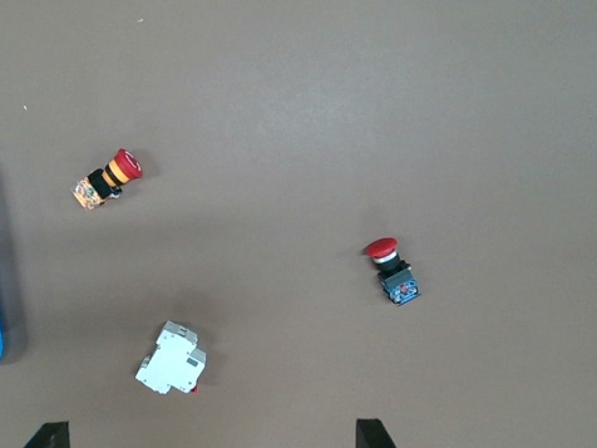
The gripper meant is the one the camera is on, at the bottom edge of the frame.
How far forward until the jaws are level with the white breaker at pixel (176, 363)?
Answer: 16.3 inches
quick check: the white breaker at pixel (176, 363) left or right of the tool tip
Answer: Left
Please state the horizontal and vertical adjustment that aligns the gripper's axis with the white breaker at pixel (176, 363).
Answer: 2.7 inches to the left; 4.8 inches down
